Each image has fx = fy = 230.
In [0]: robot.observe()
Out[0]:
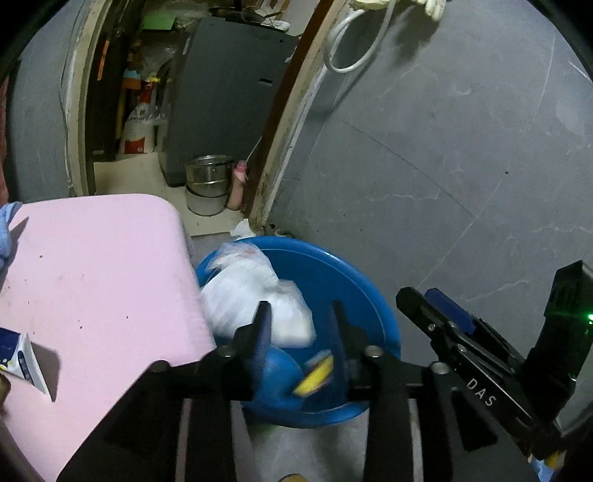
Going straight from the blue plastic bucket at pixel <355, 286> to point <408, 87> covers 576 mm.
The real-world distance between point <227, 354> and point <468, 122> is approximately 631 mm.
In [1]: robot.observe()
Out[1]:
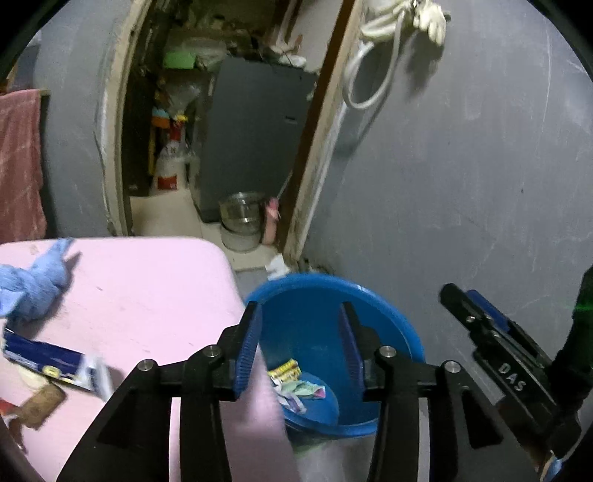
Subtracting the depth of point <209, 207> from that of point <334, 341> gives -659 mm.
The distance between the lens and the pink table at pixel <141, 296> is 176 mm.
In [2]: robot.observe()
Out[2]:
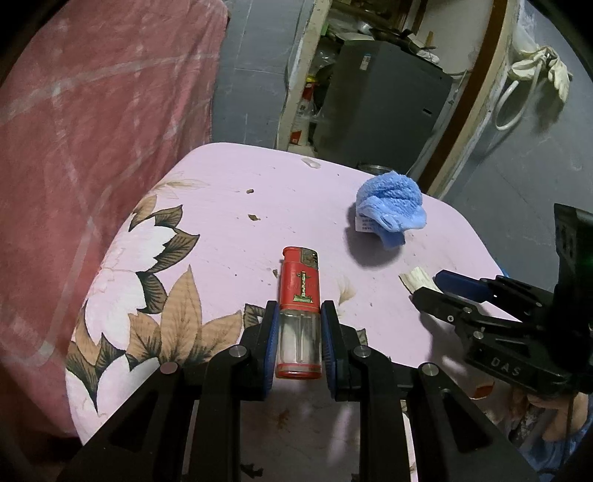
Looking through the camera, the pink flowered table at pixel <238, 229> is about 168 mm away.
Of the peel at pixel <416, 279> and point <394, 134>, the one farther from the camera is point <394, 134>.
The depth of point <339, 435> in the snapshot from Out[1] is 163 mm.
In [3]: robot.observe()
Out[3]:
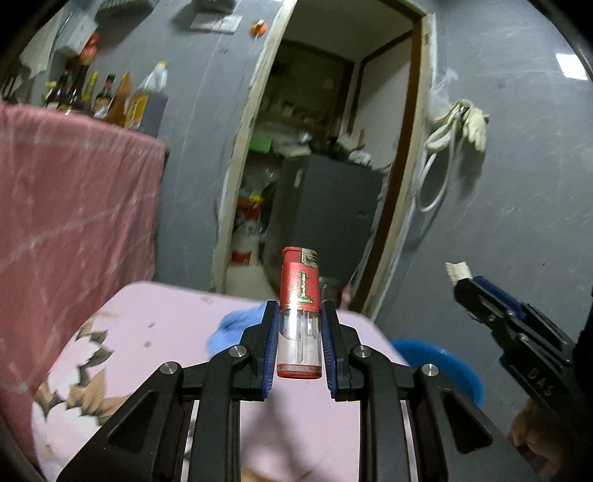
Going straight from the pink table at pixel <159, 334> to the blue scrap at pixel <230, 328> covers 105 mm.
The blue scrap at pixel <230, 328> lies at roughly 232 mm from the camera.
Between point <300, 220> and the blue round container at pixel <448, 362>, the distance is 956 mm.
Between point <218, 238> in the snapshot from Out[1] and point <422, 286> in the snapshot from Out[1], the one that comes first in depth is point <422, 286> in the snapshot from Out[1].
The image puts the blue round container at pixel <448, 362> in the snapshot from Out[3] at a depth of 415 mm.
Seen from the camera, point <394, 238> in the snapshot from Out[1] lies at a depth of 689 mm.
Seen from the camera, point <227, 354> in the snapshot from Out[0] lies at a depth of 79 mm.
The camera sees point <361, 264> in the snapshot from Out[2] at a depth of 178 mm.
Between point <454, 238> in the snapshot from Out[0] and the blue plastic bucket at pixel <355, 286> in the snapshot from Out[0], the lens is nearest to the blue plastic bucket at pixel <355, 286> in the snapshot from Out[0].
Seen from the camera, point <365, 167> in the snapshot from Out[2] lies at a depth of 1062 mm.
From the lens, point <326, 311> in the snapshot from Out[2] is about 108 mm away.
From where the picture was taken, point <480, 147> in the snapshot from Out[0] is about 360 mm away.
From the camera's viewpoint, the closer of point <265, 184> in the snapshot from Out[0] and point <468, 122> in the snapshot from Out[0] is point <468, 122> in the snapshot from Out[0].
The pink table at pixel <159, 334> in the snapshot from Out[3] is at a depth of 238 mm.
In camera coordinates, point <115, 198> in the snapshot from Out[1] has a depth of 525 mm.
